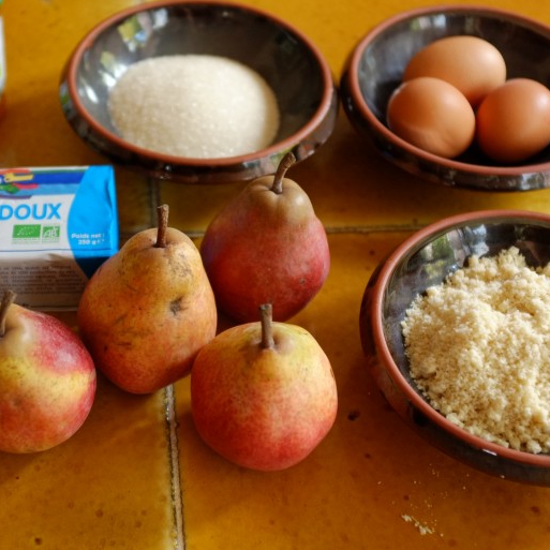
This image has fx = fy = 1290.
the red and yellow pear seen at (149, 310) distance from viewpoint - 54.4 centimetres
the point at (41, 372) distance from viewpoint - 52.6 centimetres
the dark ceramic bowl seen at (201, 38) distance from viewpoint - 72.7 centimetres
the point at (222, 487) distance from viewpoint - 56.2 centimetres
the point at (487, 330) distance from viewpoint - 56.8 centimetres
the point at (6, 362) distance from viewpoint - 51.9 centimetres
